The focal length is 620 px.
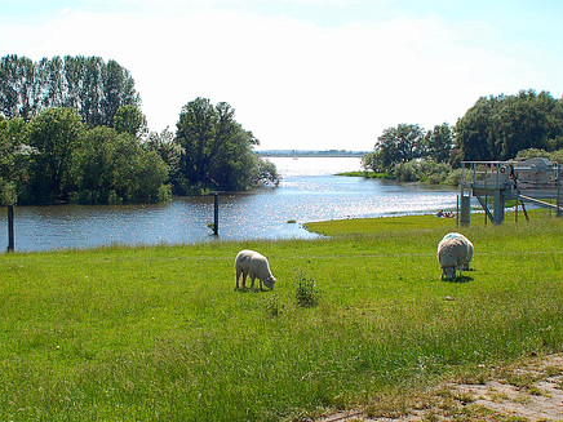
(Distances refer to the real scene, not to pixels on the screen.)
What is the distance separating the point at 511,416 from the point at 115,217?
64121mm

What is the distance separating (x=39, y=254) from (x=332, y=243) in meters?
13.6

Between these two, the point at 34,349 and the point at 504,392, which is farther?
the point at 34,349

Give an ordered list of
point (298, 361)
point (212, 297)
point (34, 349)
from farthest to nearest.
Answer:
point (212, 297) > point (34, 349) > point (298, 361)

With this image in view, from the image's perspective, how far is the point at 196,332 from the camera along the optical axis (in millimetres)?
11189

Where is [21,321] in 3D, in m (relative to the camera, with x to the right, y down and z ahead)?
(-5.43, 2.32, 12.64)

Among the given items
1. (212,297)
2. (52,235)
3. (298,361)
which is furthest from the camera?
(52,235)

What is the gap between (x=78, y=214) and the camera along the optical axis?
70106 mm

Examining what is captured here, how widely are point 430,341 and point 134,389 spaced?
447 cm

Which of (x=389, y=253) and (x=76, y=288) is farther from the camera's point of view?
(x=389, y=253)

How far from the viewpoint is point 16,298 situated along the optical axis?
14.8 metres

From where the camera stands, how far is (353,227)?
5112cm

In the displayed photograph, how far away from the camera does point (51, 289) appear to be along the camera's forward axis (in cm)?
1632

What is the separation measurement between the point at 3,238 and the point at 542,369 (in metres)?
44.3

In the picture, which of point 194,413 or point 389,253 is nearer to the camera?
point 194,413

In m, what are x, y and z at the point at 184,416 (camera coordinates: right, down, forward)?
(-1.05, 2.22, 6.66)

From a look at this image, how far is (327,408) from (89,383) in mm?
3079

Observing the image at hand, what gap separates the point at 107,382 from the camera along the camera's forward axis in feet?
26.0

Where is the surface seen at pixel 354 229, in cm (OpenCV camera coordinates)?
(574, 144, 4993)

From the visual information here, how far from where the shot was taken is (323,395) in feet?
24.6

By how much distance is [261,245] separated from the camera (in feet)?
96.1

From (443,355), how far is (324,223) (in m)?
47.4

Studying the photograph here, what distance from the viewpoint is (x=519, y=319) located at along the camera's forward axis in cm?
1081
